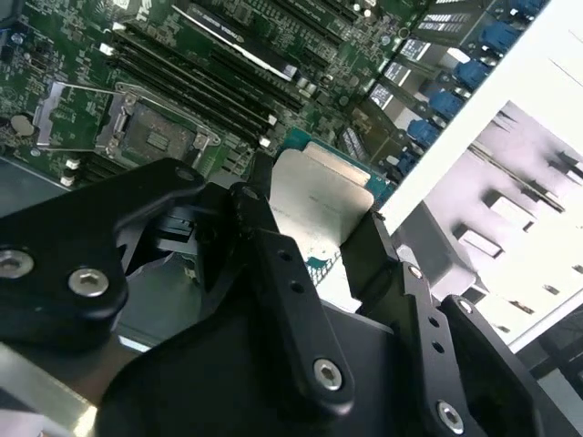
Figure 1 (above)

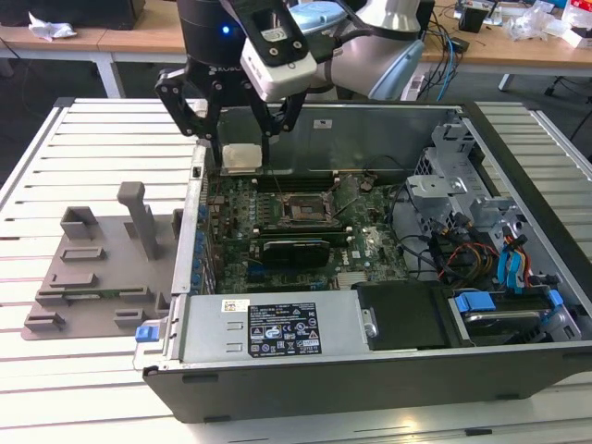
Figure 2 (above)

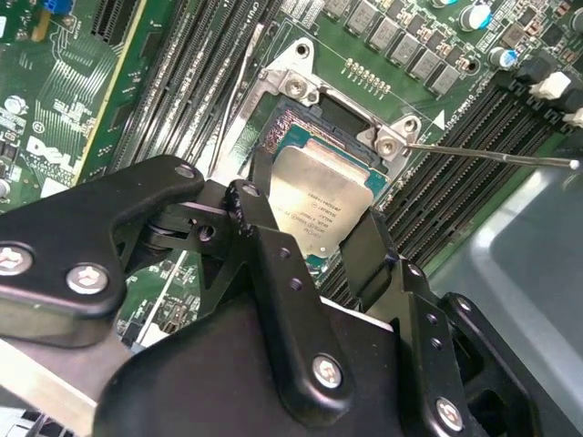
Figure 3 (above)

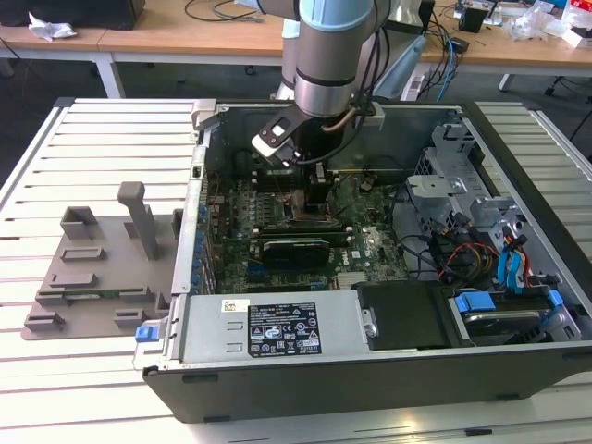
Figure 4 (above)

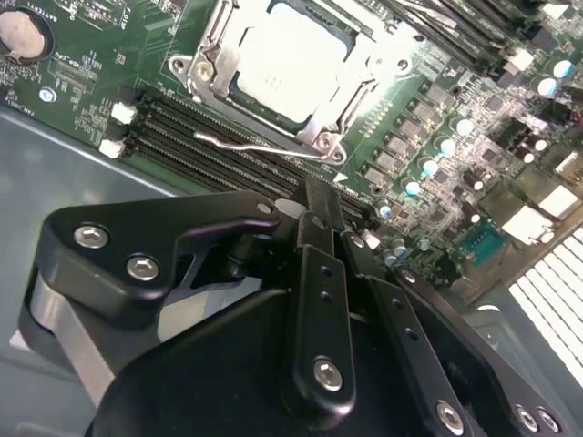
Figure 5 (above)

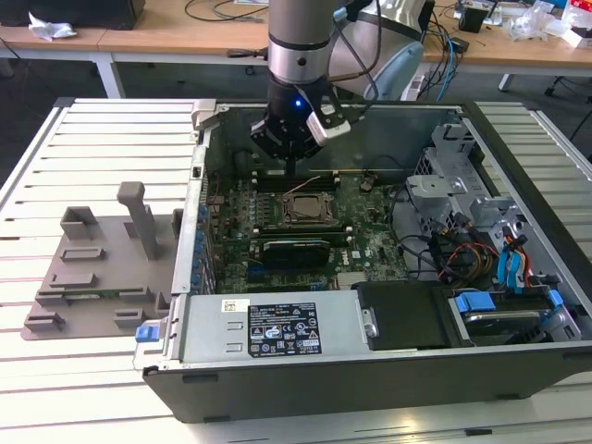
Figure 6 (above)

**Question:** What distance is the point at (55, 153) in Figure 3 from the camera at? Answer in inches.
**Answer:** About 6.5 in

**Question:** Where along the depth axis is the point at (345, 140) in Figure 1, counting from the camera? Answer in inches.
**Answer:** About 12.2 in

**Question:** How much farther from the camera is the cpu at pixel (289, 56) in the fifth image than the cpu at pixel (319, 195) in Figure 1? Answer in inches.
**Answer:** 1.0 in

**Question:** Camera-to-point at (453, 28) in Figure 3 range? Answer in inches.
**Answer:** About 5.5 in

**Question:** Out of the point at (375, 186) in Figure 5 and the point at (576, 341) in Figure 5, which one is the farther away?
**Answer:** The point at (375, 186) in Figure 5

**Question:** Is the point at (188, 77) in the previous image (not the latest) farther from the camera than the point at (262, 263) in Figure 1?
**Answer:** Yes

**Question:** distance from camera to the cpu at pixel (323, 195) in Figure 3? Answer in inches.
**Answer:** About 5.6 in

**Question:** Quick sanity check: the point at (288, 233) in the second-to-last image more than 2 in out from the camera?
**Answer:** Yes

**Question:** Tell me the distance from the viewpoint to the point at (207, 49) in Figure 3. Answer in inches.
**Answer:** About 5.6 in

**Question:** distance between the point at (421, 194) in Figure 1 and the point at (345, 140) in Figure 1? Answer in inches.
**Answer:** About 4.9 in

